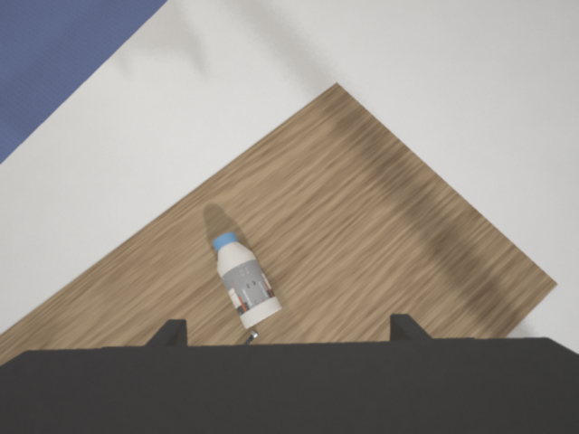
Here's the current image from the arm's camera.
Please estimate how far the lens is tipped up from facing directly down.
Approx. 16 deg.
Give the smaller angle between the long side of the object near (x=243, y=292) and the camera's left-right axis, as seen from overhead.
Approx. 61 deg.
